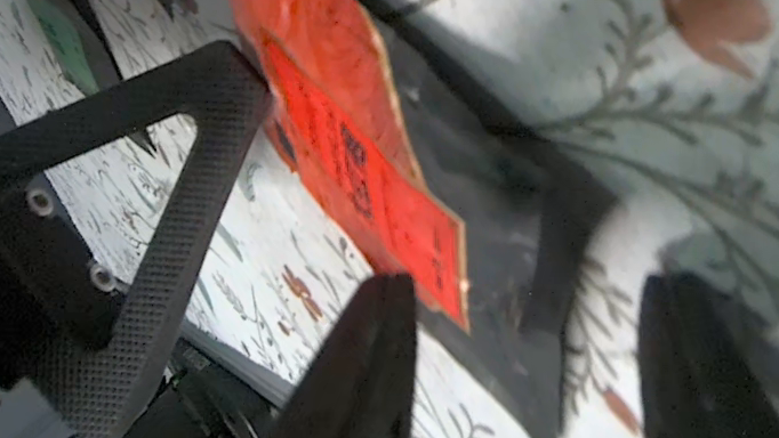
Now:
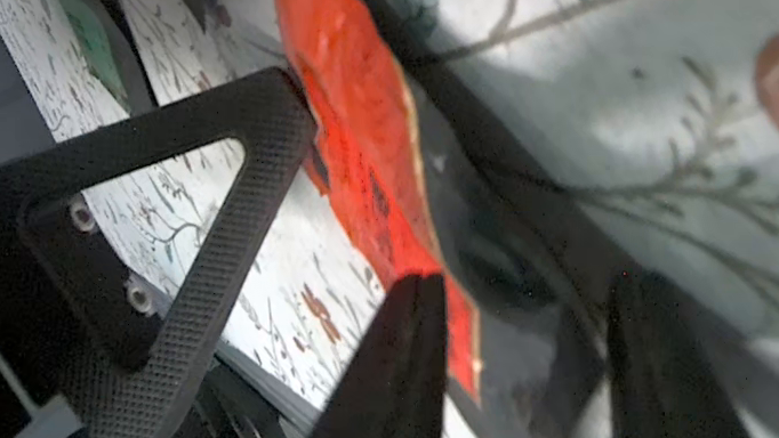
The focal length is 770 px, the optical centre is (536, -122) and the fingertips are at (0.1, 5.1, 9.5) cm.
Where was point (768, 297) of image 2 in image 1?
[691, 204]
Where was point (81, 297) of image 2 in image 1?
[42, 281]
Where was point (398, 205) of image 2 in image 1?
[375, 147]
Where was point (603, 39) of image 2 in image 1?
out of view
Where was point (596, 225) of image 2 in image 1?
[541, 160]
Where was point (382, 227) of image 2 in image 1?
[357, 181]
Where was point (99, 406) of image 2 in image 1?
[67, 386]
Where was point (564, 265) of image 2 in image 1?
[532, 184]
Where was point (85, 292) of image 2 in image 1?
[45, 277]
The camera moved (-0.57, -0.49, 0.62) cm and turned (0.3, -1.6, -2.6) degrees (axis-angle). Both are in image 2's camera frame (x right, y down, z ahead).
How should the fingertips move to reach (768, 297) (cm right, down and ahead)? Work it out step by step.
Match in image 1: (691, 204)
Lens distortion: small
Corrected for the turn = (691, 204) rotated by (-0.3, 1.6, 2.6) degrees = (699, 218)
Shift in y = 218 - 297 = -79 px
Pixels from centre = 218 - (-122) = 340 px
Depth = (focal length * move down - pixels from centre * move ahead) / shift = (770 * (-0.49) - 340 * 0.62) / (-79) = (-377.3 - 210.8) / (-79) = -588.1 / (-79) = 7.4 cm
Right of the camera ≈ 2.2 cm
Down from the camera ≈ 3.8 cm
From the fingertips = (right, down, depth) - fingertips = (2.2, 3.8, 7.4) - (0.1, 5.1, 9.5) = (2.1, -1.3, -2.1) cm
Between the fingers? no
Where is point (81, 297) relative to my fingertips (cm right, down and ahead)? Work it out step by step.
Match in image 1: (42, 281)
Lens distortion: small
Corrected for the turn = (42, 281) rotated by (-0.3, 1.6, 2.6) degrees = (53, 257)
Shift in y = 257 - 297 = -40 px
Pixels from centre = 257 - (-122) = 379 px
Depth = (focal length * move down - pixels from centre * move ahead) / shift = (770 * (-0.49) - 379 * 0.62) / (-40) = (-377.3 - 234.98) / (-40) = -612.28 / (-40) = 15.3 cm
Right of the camera ≈ -9.0 cm
Down from the camera ≈ 7.8 cm
From the fingertips = (right, down, depth) - fingertips = (-9.0, 7.8, 15.3) - (0.1, 5.1, 9.5) = (-9.1, 2.7, 5.8) cm
Between the fingers? no
